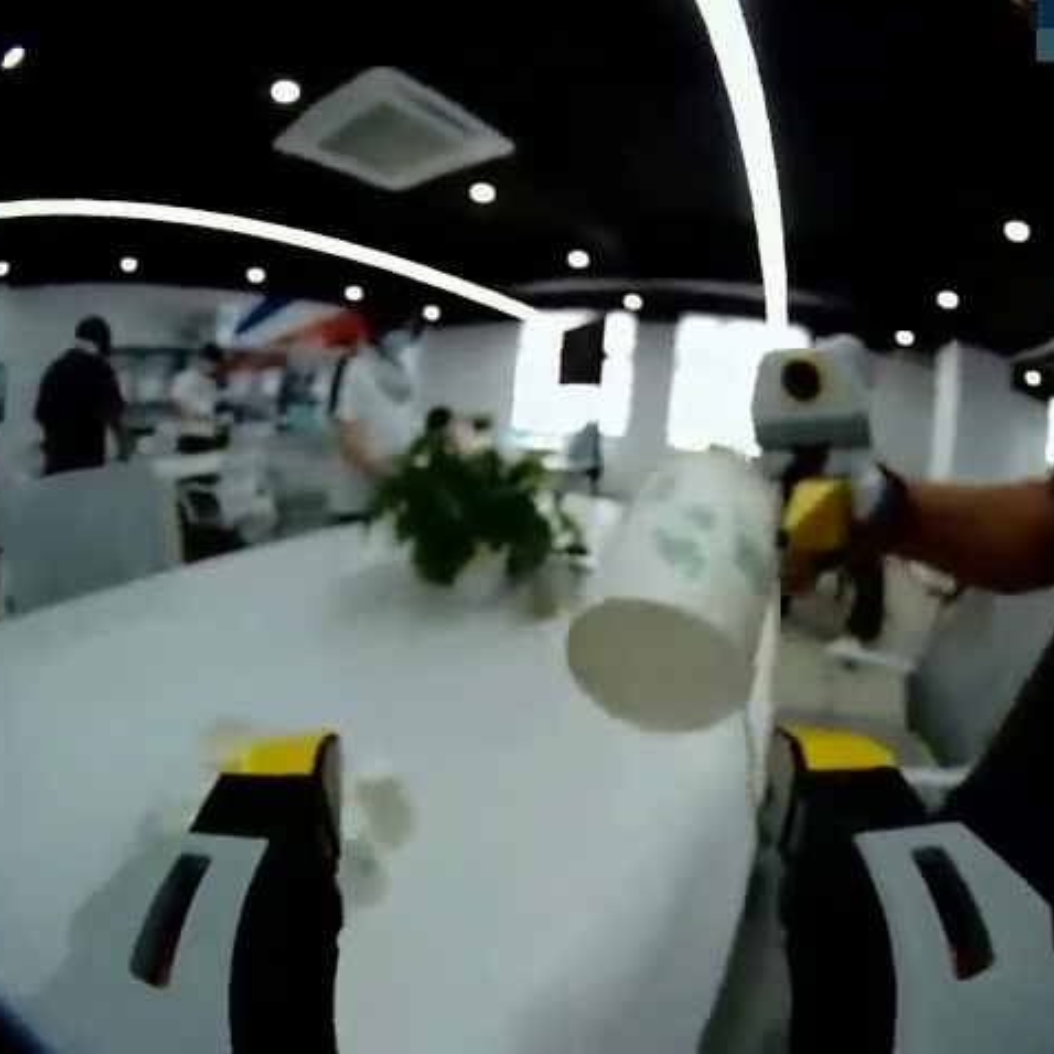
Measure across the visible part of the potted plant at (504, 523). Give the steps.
Physical span ≈ 41.3 cm
Endpoints: (375, 495), (584, 541)
Span in pixels = sqrt((584 - 375)^2 + (541 - 495)^2) = 214 px
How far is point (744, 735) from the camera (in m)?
0.54
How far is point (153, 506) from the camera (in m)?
0.82
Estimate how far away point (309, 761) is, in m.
0.09
